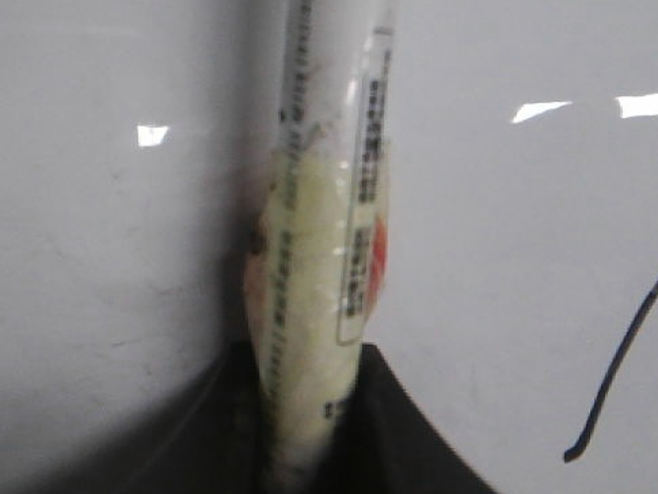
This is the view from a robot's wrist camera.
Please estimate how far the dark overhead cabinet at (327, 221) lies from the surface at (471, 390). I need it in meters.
no dark overhead cabinet in view
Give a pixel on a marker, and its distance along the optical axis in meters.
(324, 175), 0.079 m
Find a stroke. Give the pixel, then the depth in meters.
(638, 322), 0.139 m
